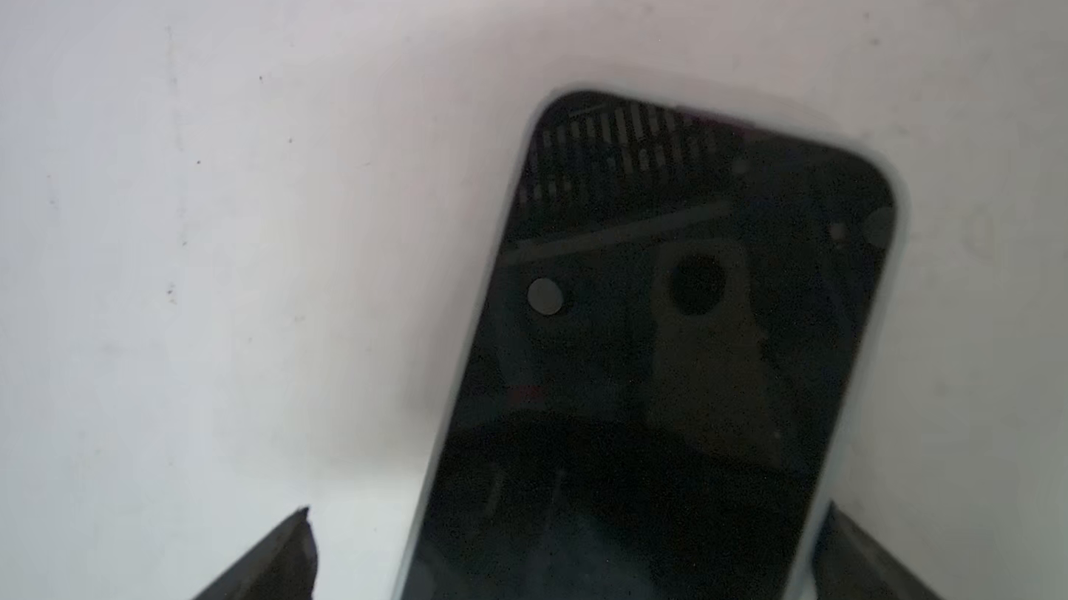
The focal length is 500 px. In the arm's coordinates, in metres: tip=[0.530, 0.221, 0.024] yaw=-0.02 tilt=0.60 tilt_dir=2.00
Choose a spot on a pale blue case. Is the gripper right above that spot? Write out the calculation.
Pale blue case: pixel (655, 395)
Spot straight below the gripper: (567, 537)
Error right in the picture: about 0.016 m
Error up in the picture: about 0.025 m
Picture right, in the arm's axes = (cos(yaw), sin(yaw)) = (cos(-0.02), sin(-0.02)) = (1.000, -0.020)
Picture up, in the arm's axes = (-sin(yaw), cos(yaw)) = (0.020, 1.000)
Move = error right * picture right + error up * picture up = 0.016 * (1.000, -0.020) + 0.025 * (0.020, 1.000) = (0.017, 0.025) m
Target = tip + move = (0.530, 0.221) + (0.017, 0.025) = (0.547, 0.246) m
Length of the move = sqrt(0.017^2 + 0.025^2) = 0.030 m
Lined up (within 0.02 m)? 0.030 >= 0.02, so no
